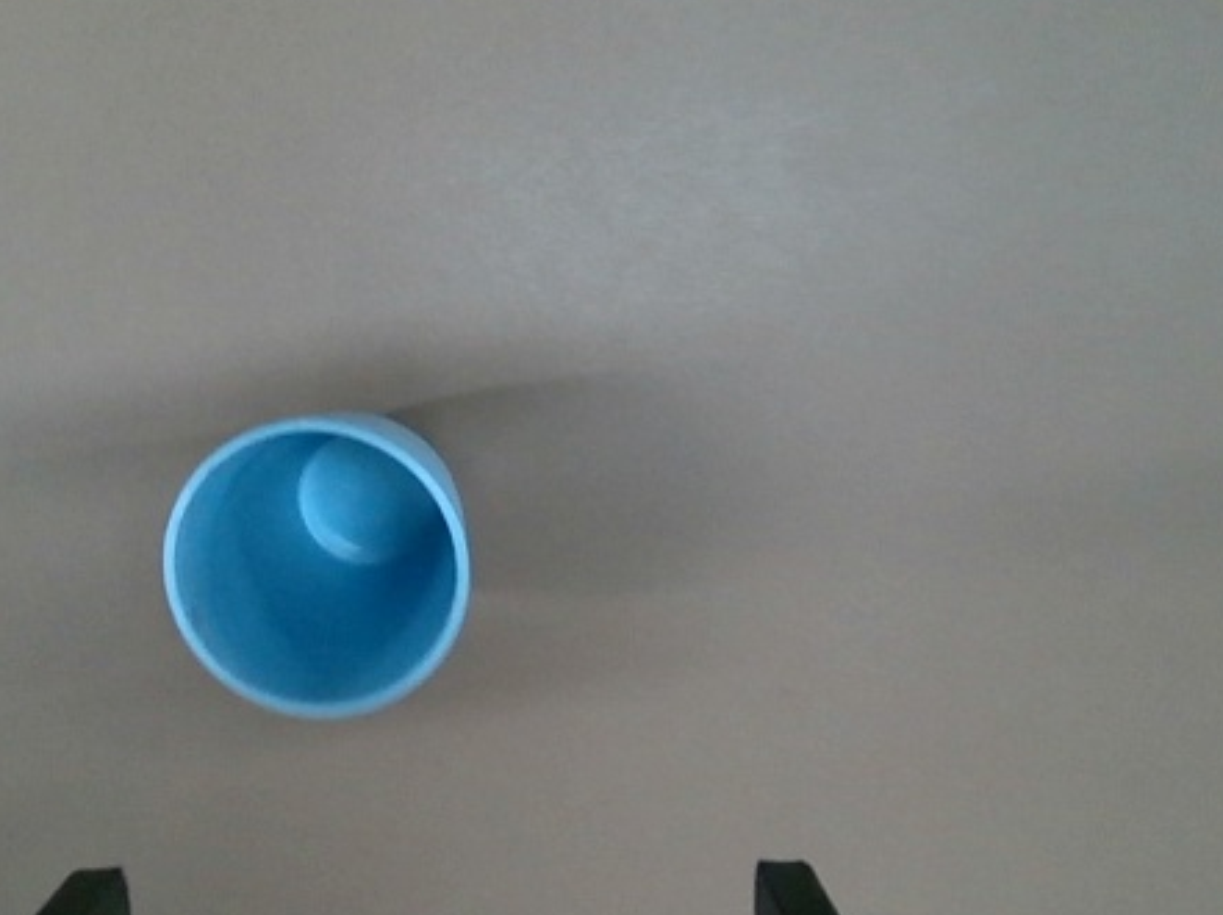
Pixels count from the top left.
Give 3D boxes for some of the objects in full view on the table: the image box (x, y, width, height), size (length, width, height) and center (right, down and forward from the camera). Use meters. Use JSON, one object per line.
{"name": "blue plastic cup", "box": [164, 413, 307, 305], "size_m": [0.077, 0.074, 0.103], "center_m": [-0.081, 0.023, 0.320]}

